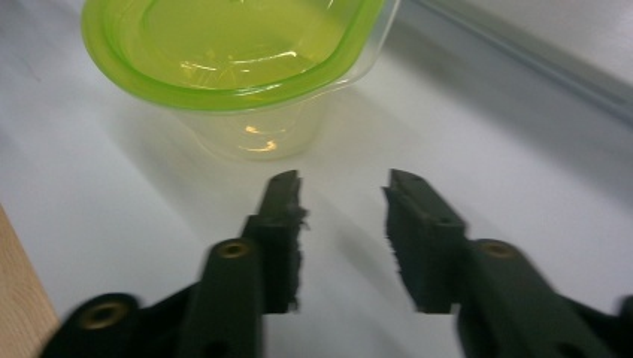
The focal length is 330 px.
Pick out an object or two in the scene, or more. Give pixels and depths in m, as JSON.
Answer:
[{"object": "tub", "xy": [226, 67], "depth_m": 0.171}]

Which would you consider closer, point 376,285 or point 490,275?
point 490,275

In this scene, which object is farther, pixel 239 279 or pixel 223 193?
pixel 223 193

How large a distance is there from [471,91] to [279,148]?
0.332ft

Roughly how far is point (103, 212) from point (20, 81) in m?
0.109

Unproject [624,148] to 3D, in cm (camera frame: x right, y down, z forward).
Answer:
(14.0, -1.4, 14.5)

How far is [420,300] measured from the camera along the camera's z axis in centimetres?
7.5

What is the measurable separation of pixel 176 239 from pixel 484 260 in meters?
0.121

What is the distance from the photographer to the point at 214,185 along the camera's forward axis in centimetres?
15.0

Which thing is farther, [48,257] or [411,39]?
[411,39]

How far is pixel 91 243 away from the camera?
142mm

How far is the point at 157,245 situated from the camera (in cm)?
14.0

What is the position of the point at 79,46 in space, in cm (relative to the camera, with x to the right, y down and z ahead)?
(-14.3, -8.1, 19.5)

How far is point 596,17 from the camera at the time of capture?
0.526 feet

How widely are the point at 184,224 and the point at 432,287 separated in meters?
0.109

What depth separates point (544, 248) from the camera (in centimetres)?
12.9

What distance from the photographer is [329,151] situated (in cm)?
15.4

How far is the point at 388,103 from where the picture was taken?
0.539 ft
